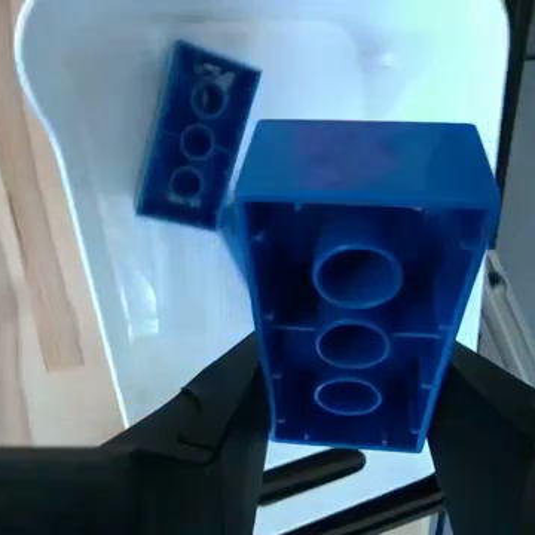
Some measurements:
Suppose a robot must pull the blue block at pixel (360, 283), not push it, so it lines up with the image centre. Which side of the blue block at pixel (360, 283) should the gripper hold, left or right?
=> left
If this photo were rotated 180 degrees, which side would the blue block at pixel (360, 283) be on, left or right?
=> left
